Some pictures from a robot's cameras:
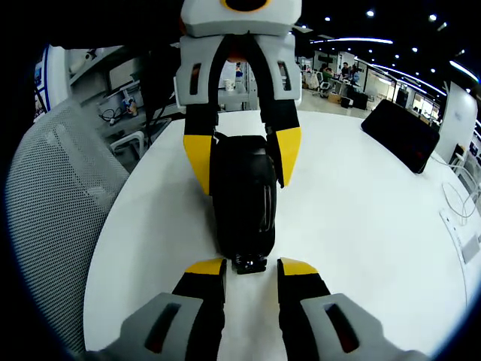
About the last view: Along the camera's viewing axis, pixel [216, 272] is 84 mm out.
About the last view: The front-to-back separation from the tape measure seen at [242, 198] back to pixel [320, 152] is 158 mm.
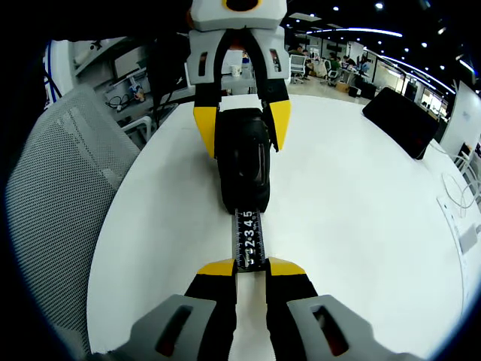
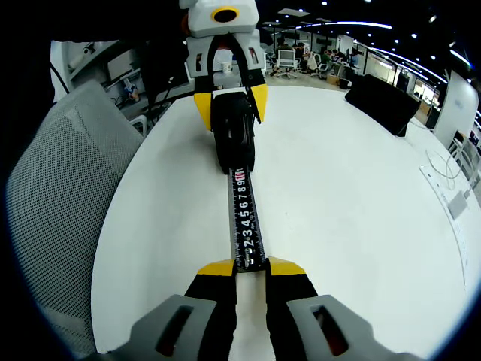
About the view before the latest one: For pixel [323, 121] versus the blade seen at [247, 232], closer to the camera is the blade seen at [247, 232].
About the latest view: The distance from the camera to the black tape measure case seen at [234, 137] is 159 mm.
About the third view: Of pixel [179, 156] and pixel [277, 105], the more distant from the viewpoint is pixel [277, 105].
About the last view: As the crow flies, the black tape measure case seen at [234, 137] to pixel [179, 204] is 95 mm.
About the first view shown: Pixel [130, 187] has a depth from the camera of 204 mm.
